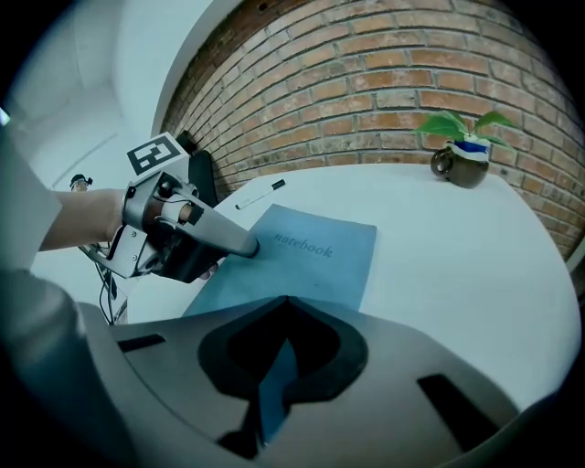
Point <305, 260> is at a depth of 14 centimeters.
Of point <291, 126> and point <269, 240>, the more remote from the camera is point <291, 126>.
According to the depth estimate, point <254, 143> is 57 centimeters from the camera.
